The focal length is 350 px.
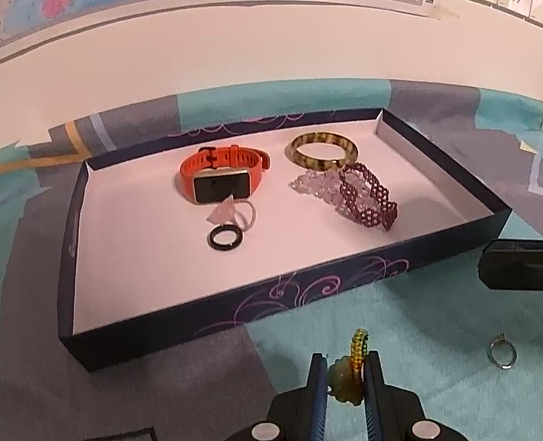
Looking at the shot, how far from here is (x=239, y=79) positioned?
0.366 m

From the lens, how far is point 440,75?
430mm

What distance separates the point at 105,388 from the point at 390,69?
44.6 cm

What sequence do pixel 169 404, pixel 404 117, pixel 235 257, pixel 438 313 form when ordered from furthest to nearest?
pixel 404 117
pixel 235 257
pixel 438 313
pixel 169 404

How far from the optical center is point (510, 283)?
128mm

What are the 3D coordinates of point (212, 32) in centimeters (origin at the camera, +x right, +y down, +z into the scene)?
(-6.9, -19.6, 32.6)

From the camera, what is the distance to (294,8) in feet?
1.096

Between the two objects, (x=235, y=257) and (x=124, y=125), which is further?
(x=124, y=125)

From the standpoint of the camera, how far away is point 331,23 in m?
0.354

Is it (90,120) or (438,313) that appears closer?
(438,313)

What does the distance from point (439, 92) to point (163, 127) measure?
1.175 ft

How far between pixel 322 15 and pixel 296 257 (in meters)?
0.288

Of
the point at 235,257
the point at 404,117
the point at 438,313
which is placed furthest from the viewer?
the point at 404,117

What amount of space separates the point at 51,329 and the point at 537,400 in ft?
0.937

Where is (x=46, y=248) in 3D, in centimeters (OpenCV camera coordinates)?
(-17.8, 1.4, 23.3)

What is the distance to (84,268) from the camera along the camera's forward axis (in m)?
0.216

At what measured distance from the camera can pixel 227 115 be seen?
363 mm

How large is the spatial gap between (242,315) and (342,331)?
5.4 centimetres

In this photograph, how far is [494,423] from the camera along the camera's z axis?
0.125 metres

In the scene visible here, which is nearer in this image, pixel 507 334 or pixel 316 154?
pixel 507 334

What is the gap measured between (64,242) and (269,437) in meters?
0.182

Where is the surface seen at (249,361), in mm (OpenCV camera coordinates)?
(-13, 69, 165)

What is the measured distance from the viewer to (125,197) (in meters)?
0.274
